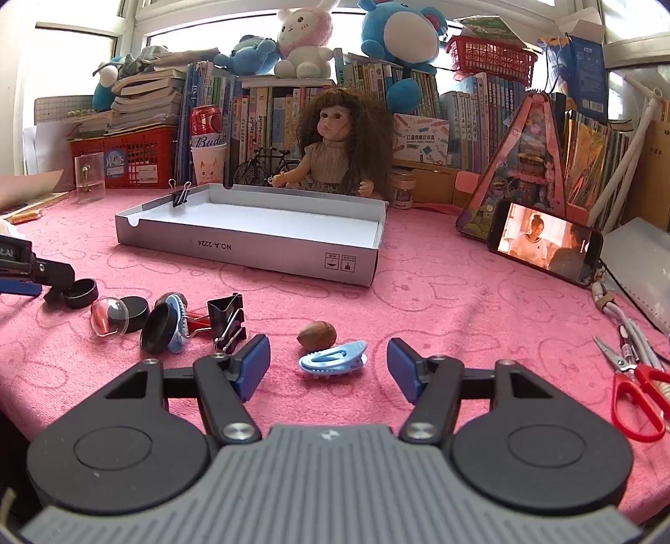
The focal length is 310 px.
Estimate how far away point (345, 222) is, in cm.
45.6
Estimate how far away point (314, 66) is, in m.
0.591
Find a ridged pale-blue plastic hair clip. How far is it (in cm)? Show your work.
Position in the image: (333, 360)
Edge pixels: (303, 370), (365, 353)
Apparent size = √((365 - 303)² + (370 - 353)²) = 64 px
Actual size ≈ 3.6 cm
Depth = focal length · actual size / apparent size = 310 · 3.6 / 64 = 17.4 cm
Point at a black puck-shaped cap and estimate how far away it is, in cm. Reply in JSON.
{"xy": [135, 313], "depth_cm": 18.6}
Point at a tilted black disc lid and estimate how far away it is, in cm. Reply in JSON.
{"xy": [158, 329], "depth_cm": 16.9}
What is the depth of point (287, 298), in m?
0.249
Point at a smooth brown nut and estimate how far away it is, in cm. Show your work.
Position in the image: (317, 336)
Edge pixels: (301, 346), (334, 327)
Apparent size = √((334 - 301)² + (346 - 327)²) = 38 px
Actual size ≈ 2.3 cm
Depth = focal length · actual size / apparent size = 310 · 2.3 / 38 = 18.8 cm
